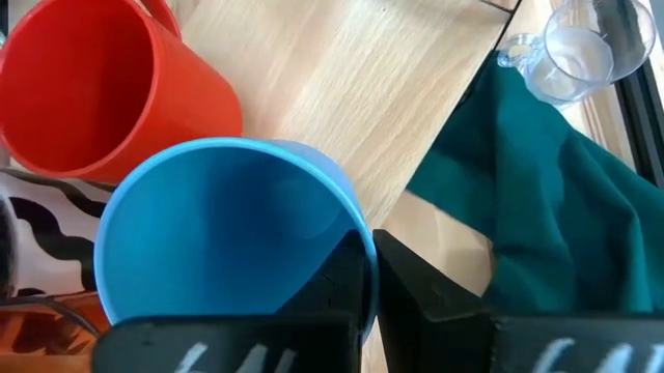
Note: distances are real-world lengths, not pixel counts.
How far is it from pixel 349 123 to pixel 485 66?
0.18 m

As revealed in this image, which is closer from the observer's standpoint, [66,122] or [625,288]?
[66,122]

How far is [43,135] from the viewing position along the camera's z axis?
0.16 m

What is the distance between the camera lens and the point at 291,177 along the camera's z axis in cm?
15.2

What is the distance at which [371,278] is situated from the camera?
8.9 cm

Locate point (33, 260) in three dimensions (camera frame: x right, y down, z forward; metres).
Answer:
(-0.135, 0.033, 0.148)

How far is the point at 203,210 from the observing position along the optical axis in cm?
12.6

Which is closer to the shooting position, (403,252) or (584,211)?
(403,252)

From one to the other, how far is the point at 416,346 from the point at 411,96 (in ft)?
0.57

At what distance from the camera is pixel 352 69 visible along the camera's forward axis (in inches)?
8.56

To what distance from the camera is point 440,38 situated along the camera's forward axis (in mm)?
210

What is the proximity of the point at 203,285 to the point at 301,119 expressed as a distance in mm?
129

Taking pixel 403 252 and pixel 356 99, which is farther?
pixel 356 99

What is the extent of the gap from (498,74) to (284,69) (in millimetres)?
202

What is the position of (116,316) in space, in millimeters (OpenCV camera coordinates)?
(-59, 34, 88)

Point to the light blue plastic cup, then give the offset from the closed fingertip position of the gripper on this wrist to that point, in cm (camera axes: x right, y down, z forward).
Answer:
(224,233), offset (-5.7, 0.1, 2.9)

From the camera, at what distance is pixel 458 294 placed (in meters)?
0.07

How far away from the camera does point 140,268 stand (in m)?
0.10
